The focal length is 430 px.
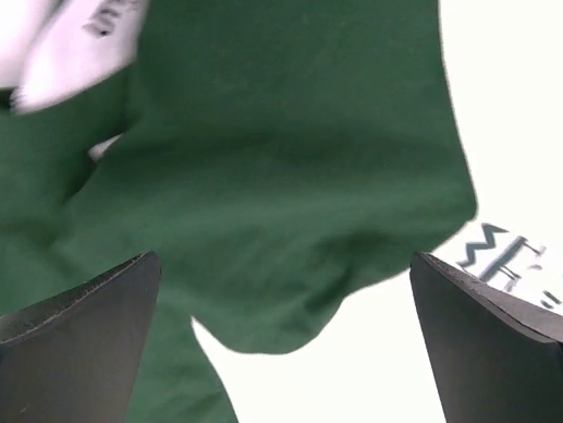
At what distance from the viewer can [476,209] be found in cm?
25.8

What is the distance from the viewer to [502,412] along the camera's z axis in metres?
0.09

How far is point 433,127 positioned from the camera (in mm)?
219

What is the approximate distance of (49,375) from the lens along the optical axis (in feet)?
0.27

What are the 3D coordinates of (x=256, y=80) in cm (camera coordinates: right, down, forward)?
(-1.1, -6.0, 19.4)

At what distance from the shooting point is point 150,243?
220 mm

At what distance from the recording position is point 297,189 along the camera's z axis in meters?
0.22

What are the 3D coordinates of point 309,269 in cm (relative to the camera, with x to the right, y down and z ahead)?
(1.7, 3.5, 25.7)

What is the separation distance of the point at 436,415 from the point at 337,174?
0.27 m

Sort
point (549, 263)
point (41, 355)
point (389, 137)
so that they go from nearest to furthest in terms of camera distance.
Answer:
point (41, 355)
point (389, 137)
point (549, 263)

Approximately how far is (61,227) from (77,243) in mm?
15

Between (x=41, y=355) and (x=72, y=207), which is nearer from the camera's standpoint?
(x=41, y=355)

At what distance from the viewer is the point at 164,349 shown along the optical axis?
282 millimetres

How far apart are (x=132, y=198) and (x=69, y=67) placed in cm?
6.3

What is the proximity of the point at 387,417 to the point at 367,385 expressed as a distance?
5.1cm

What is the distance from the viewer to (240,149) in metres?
0.21

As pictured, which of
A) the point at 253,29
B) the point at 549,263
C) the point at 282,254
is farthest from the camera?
the point at 549,263

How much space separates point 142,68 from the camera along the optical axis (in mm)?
191

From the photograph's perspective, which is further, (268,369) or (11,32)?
(268,369)

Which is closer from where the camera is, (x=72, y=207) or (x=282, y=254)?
(x=72, y=207)

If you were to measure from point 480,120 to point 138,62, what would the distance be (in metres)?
0.18

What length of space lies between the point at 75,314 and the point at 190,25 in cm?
13.6

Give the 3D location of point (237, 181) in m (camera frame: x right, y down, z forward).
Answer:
(-0.022, -0.015, 0.215)
